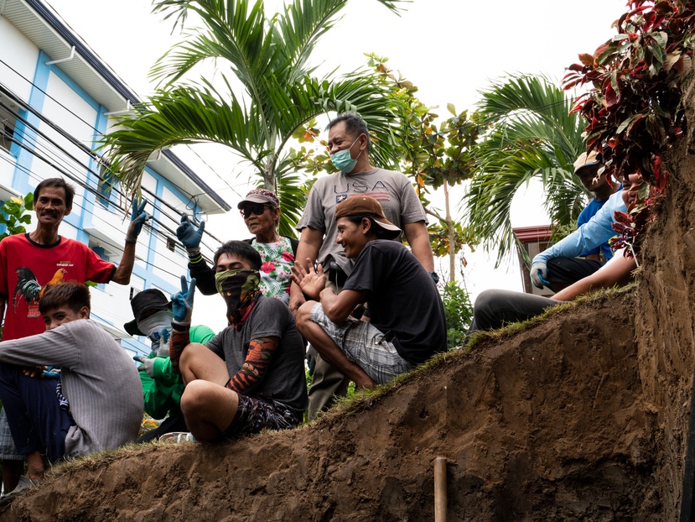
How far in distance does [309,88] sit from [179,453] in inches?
159

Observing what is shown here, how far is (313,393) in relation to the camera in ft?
16.0

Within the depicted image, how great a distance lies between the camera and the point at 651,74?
9.52 feet

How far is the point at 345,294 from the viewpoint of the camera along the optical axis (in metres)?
4.18

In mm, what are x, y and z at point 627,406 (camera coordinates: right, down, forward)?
(1225, 637, 3365)

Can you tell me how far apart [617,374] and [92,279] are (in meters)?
3.81

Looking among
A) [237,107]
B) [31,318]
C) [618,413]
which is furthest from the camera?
[237,107]

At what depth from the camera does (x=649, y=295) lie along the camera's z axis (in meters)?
3.26

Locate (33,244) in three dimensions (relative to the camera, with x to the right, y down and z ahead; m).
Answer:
(-2.25, -0.12, 5.36)

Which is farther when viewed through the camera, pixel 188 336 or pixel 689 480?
pixel 188 336

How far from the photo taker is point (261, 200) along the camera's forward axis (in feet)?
18.5

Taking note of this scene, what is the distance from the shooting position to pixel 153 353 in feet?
19.2

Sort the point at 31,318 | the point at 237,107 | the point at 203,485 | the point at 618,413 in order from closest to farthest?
the point at 618,413 < the point at 203,485 < the point at 31,318 < the point at 237,107

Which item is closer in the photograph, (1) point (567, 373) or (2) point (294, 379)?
(1) point (567, 373)

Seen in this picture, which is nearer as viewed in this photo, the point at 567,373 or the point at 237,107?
the point at 567,373

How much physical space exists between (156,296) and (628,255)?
361 cm

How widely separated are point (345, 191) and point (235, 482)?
88.2 inches

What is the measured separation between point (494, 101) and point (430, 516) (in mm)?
6033

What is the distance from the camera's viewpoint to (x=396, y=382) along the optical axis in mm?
3939

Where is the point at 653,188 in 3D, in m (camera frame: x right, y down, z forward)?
(1.25, -0.30, 3.14)

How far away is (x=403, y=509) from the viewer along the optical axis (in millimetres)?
3642

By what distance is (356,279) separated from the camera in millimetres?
4207

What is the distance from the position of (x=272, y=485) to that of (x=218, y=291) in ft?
4.29
